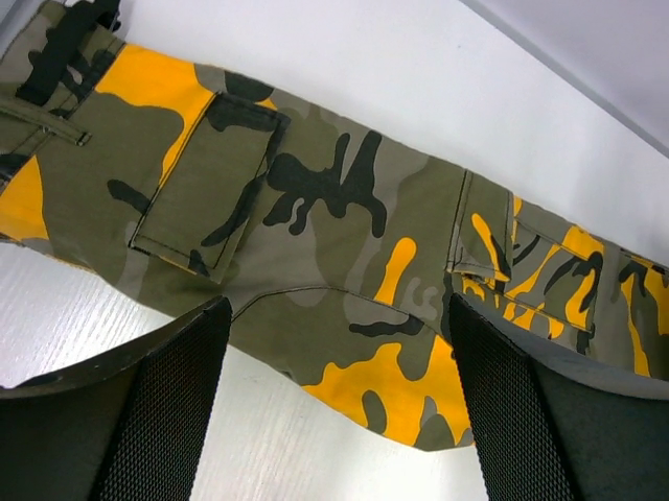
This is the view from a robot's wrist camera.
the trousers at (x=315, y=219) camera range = 30.1 centimeters
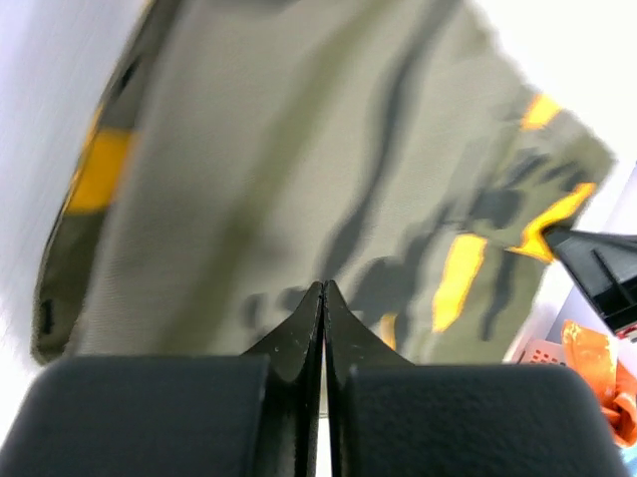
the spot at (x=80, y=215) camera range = 13.4 centimeters
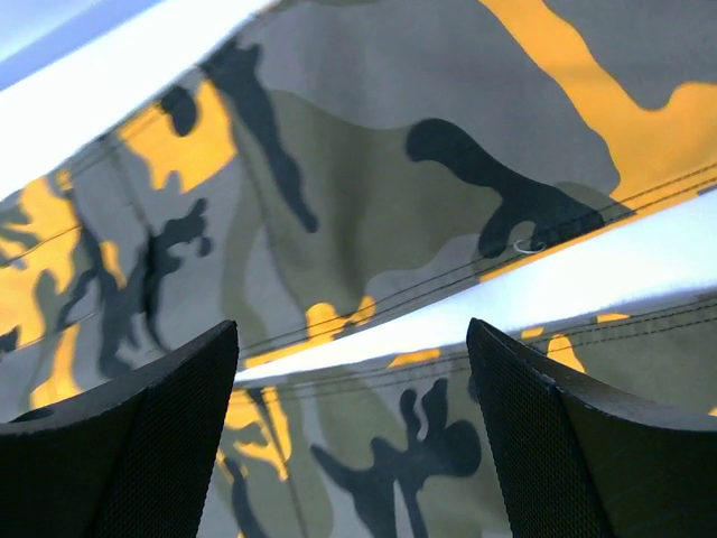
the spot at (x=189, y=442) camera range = 10.7 centimeters
